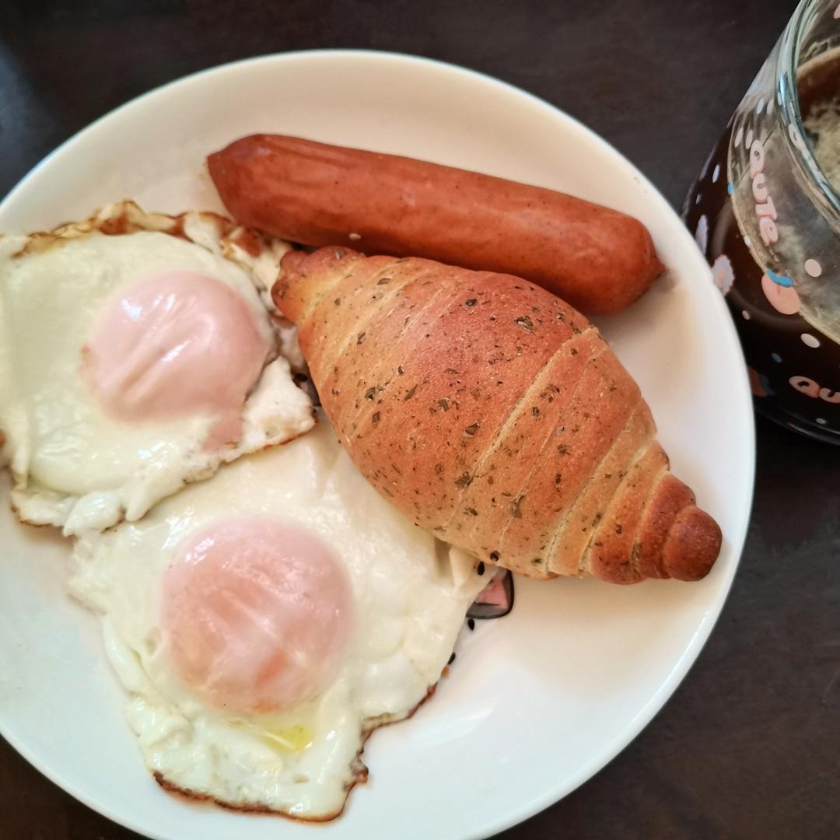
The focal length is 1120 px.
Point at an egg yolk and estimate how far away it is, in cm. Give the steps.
Position in the image: (255, 615)
Edges: (233, 521), (277, 709)
Size in the image = √((277 − 233)² + (709 − 521)²) = 193 px
True size ≈ 4.4 cm
Distance = focal length × true size ÷ size in the image = 1120 × 4.4 ÷ 193 = 25.5 cm
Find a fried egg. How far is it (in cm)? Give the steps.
Position in the image: (272, 624)
Edges: (131, 725), (420, 530)
Size in the image = √((420 − 131)² + (725 − 530)²) = 349 px
True size ≈ 8.0 cm
Distance = focal length × true size ÷ size in the image = 1120 × 8.0 ÷ 349 = 25.7 cm
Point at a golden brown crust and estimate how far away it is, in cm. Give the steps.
Position in the image: (493, 419)
Edges: (285, 264), (705, 570)
Size in the image = √((705 − 285)² + (570 − 264)²) = 520 px
True size ≈ 10.8 cm
Distance = focal length × true size ÷ size in the image = 1120 × 10.8 ÷ 520 = 23.3 cm
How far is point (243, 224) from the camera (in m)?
0.273
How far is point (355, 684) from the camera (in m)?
0.256
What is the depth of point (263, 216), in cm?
26.4
